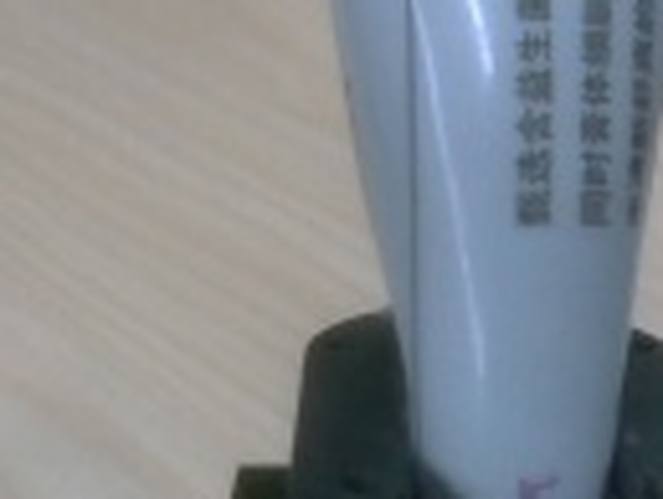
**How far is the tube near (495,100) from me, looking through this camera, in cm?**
7.4 cm.

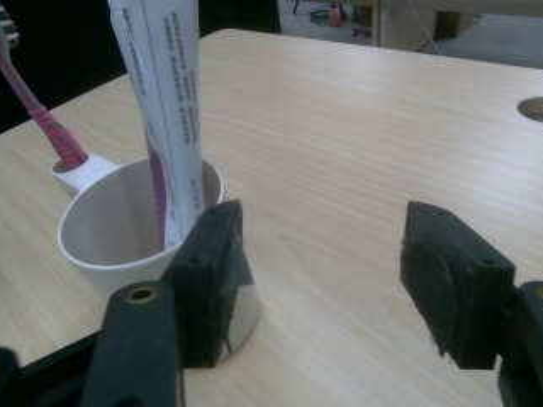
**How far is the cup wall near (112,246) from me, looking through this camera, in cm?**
20.0 cm.

